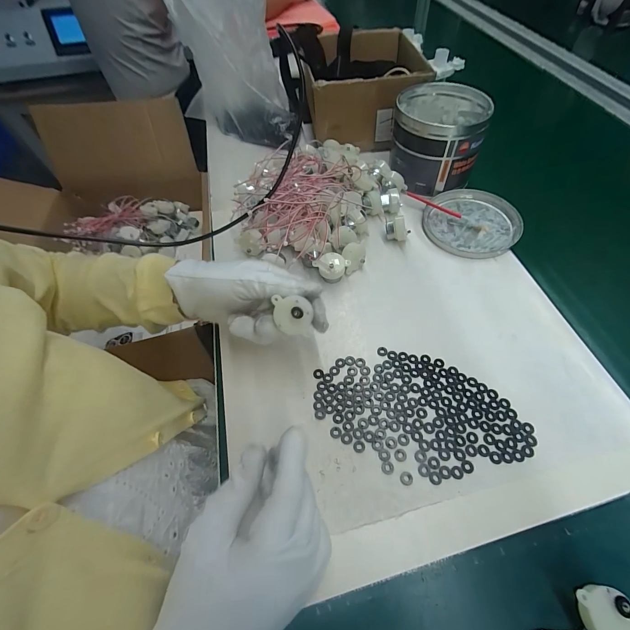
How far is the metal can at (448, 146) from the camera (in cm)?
45.4
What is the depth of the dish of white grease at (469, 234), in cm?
42.6
